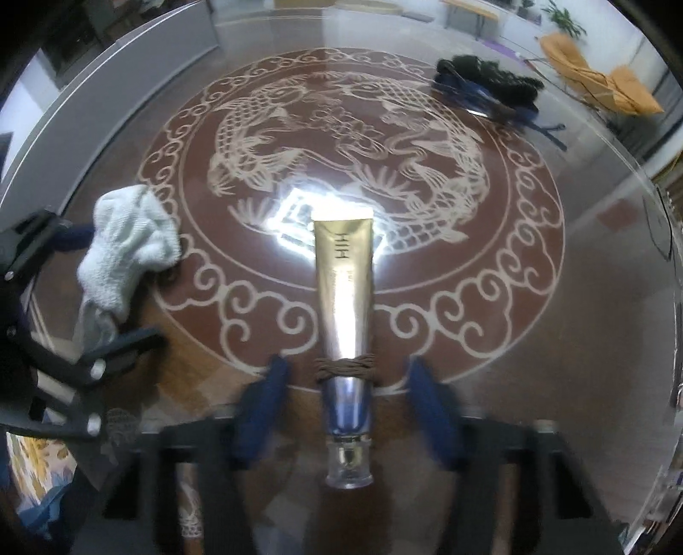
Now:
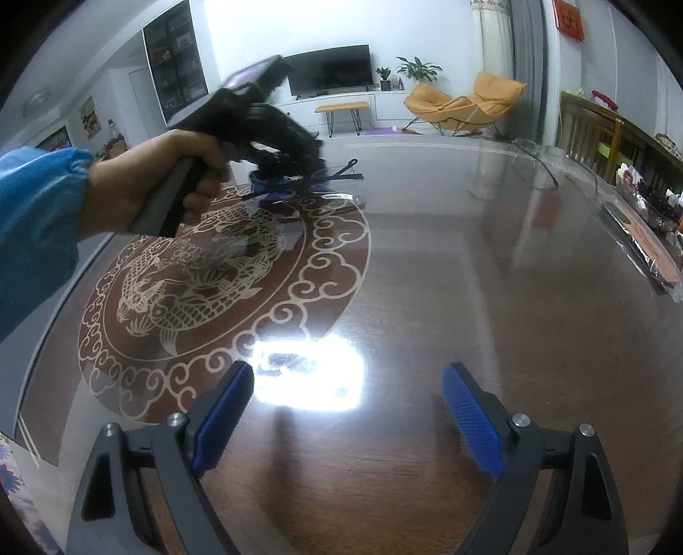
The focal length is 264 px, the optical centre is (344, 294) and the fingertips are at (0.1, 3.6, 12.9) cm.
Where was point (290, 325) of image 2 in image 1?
[495, 307]
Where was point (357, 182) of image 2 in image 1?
[556, 149]
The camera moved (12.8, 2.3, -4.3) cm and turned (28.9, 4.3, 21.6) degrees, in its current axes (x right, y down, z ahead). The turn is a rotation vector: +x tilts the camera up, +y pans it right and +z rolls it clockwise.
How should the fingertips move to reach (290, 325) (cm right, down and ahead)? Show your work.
In image 1: (495, 307)
Lens distortion: too large to triangulate
Estimated depth ≈ 17.7 cm
Right of the camera = (x - centre x) · depth / focal length = (290 - 344) · 17.7 / 264 = -3.6 cm
Down from the camera = (y - centre y) · depth / focal length = (325 - 294) · 17.7 / 264 = 2.1 cm
Offset = (right, down, depth) - fingertips = (-3.6, 2.1, 17.7) - (0.1, 3.6, 12.9) = (-3.7, -1.5, 4.8) cm
Between the fingers? no
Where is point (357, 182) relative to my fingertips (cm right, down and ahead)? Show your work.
In image 1: (556, 149)
Lens distortion: too large to triangulate
Estimated depth ≈ 30.8 cm
Right of the camera ≈ 1.7 cm
Down from the camera ≈ -13.9 cm
Offset = (right, down, depth) - fingertips = (1.7, -13.9, 30.8) - (0.1, 3.6, 12.9) = (1.6, -17.5, 17.9) cm
Between the fingers? no
